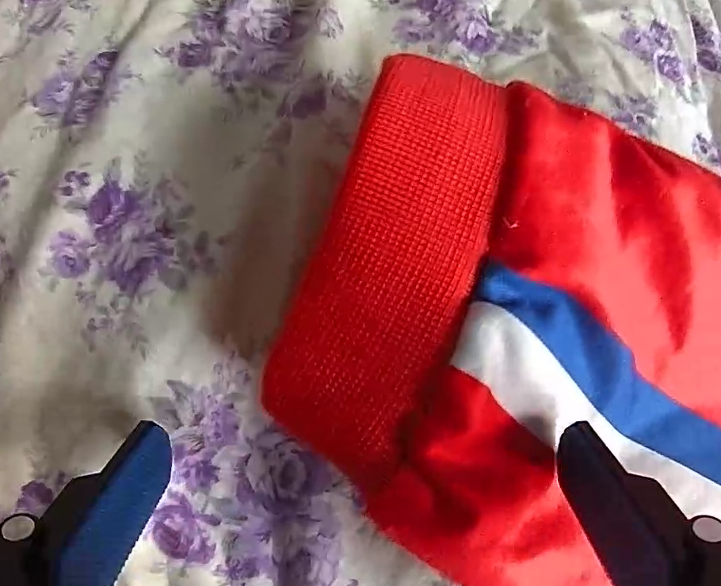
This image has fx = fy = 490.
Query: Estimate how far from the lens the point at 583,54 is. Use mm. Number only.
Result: 175
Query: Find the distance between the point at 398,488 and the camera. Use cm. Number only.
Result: 9.5
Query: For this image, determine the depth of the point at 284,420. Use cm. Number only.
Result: 10.6
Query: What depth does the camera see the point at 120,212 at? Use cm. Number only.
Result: 14.4
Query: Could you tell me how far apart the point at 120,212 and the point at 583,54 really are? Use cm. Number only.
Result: 19.1
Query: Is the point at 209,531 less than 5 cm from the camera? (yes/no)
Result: No
